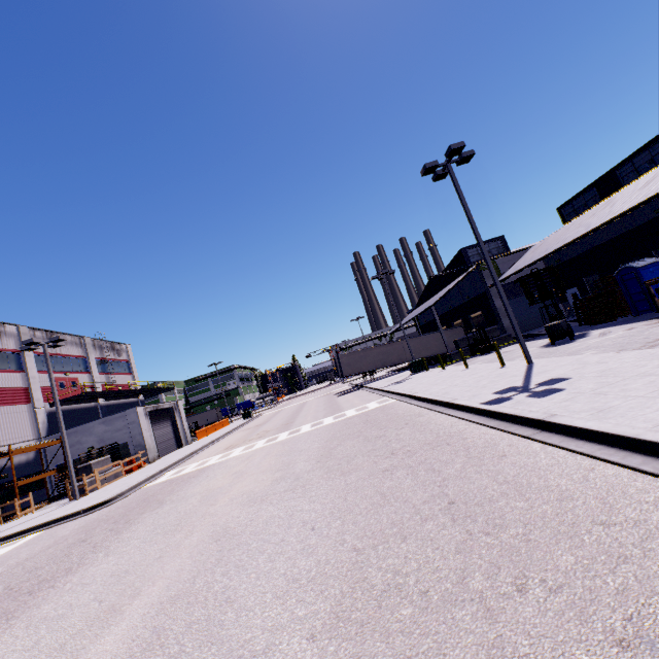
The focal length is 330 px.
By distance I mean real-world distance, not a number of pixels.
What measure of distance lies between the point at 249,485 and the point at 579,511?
8.96m

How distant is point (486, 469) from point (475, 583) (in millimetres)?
2890

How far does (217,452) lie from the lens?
869 inches

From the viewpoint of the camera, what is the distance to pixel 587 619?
103 inches

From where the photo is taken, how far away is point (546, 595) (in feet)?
9.71

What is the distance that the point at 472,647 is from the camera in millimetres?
2711

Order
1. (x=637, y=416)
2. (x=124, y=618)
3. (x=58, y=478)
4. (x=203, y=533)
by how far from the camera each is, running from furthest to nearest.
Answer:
(x=58, y=478) → (x=203, y=533) → (x=637, y=416) → (x=124, y=618)

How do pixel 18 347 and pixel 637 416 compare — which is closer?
pixel 637 416

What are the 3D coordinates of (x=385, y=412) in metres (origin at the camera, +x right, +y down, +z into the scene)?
(2.67, 3.94, 15.66)

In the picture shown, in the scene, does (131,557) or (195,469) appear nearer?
(131,557)

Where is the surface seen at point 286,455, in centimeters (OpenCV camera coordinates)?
(-172, 506, 1323)

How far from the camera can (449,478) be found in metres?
6.07

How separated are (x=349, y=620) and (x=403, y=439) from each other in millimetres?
6699

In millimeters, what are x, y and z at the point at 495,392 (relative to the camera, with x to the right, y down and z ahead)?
(5362, 2042, 10625)

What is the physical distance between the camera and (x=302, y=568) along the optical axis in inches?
185

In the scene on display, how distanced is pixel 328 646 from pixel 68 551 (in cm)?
1082

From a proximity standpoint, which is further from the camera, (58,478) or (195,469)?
(58,478)

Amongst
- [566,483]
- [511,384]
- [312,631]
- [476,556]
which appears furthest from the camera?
[511,384]

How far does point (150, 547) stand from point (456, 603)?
7515 millimetres

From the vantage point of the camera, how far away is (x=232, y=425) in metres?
44.7

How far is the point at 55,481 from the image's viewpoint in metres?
25.2

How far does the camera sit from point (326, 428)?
16609 mm

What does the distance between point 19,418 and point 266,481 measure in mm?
27955
